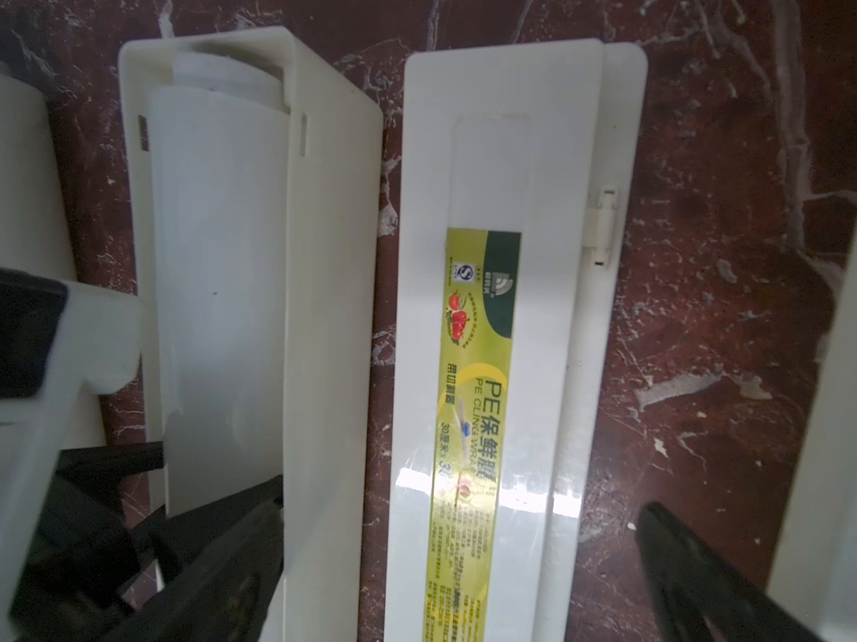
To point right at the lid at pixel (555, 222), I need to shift 3.6 cm right and 5.7 cm up.
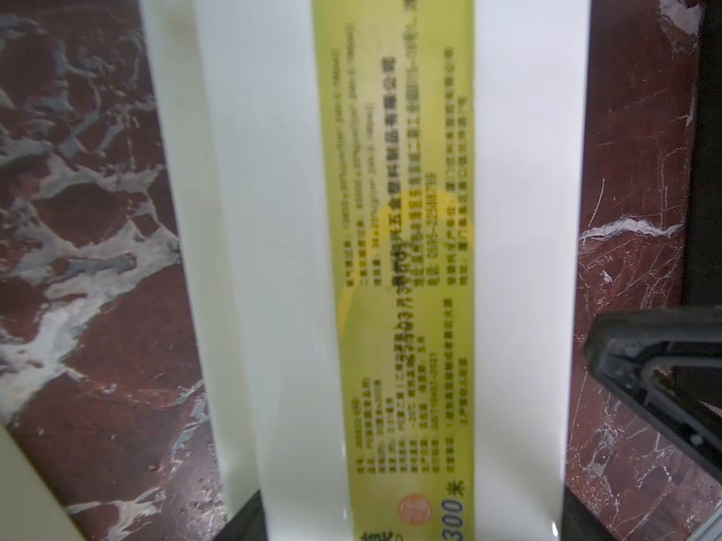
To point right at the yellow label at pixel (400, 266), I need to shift 0.2 cm left and 6.3 cm up.
